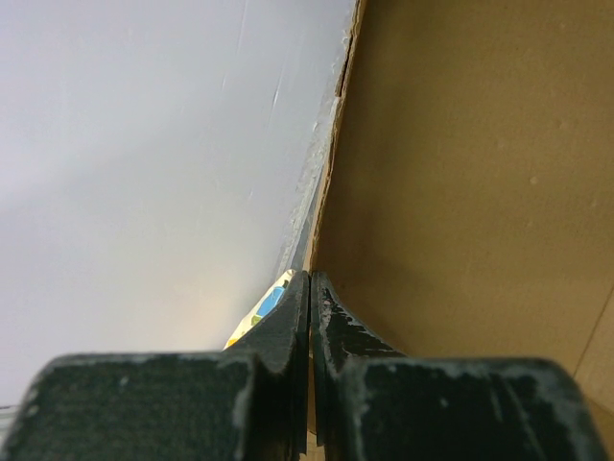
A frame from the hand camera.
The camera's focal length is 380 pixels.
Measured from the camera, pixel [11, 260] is 0.49 m away.
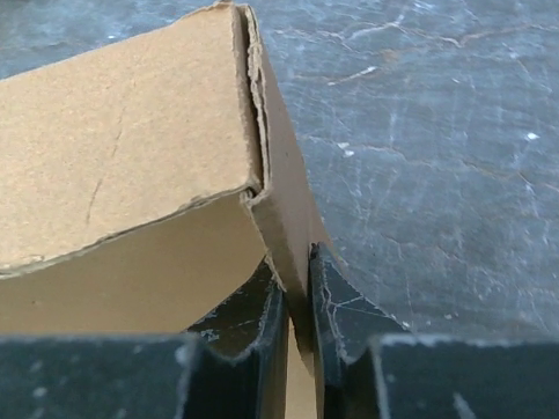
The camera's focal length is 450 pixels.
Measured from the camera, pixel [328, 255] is 0.13 m away.
